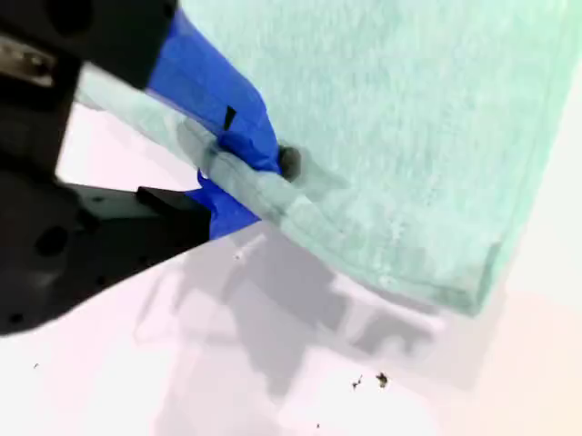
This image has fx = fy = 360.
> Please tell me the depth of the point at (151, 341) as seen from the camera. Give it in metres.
0.169 m
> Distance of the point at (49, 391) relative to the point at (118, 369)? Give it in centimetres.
5.1 cm
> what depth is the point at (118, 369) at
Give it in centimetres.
17.3 cm
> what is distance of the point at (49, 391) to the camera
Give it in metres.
0.189 m
